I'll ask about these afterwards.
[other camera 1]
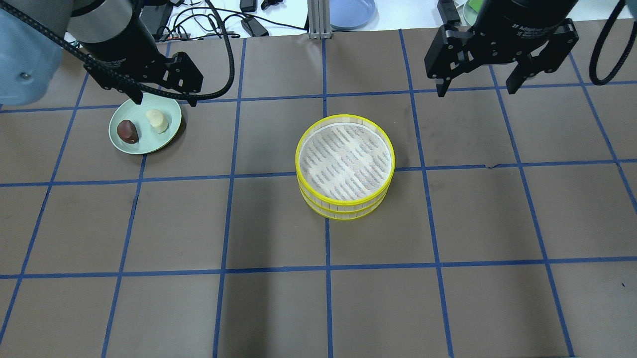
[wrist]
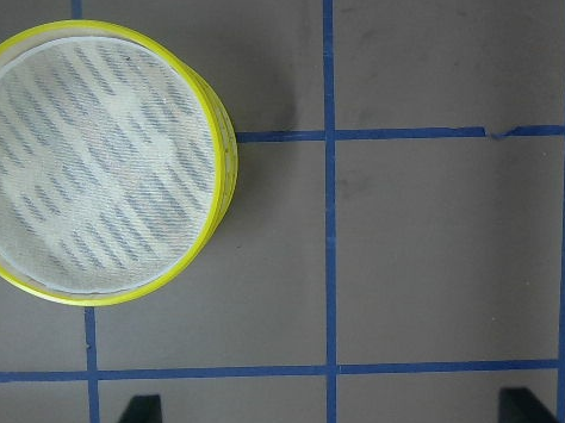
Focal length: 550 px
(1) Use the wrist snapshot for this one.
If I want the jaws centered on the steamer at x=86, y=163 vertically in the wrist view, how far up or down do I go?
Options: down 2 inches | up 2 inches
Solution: up 2 inches
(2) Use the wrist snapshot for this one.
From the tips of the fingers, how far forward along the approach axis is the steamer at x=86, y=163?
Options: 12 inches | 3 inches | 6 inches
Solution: 12 inches
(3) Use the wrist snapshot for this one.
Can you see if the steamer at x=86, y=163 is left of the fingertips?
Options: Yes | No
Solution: Yes
